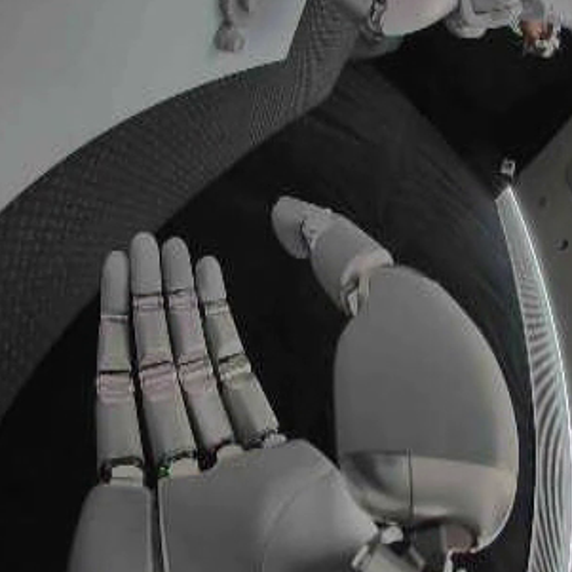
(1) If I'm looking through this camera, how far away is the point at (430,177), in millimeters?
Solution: 1591 millimeters
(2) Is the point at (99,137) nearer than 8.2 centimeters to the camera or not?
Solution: no
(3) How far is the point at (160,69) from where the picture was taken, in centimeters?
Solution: 15.5 centimeters
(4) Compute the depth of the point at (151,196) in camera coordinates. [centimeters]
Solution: 24.5 centimeters
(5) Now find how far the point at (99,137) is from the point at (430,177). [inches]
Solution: 76.1 inches
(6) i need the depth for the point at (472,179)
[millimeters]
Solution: 2082 millimeters
